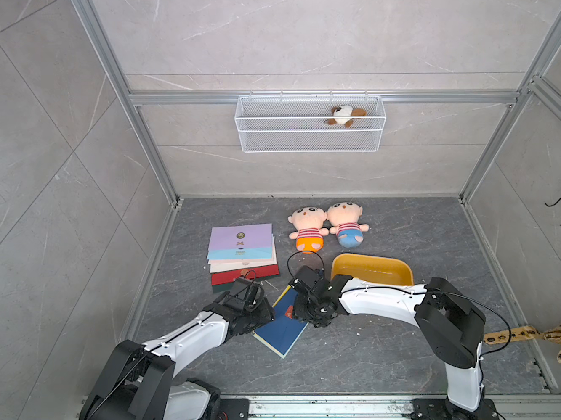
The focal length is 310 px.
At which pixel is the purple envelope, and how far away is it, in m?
(248, 235), 1.104 m
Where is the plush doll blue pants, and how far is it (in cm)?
(344, 217), 106.7 cm
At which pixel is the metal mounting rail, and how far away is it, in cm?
(273, 418), 76.1 cm
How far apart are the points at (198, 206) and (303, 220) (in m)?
0.45
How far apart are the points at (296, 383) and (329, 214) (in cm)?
54.0
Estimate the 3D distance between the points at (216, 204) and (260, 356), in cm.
61.0
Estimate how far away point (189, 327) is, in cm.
55.2
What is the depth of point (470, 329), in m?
0.51
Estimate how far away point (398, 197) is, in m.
1.23
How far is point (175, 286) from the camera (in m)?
0.98
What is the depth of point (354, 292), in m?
0.62
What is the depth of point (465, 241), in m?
1.09
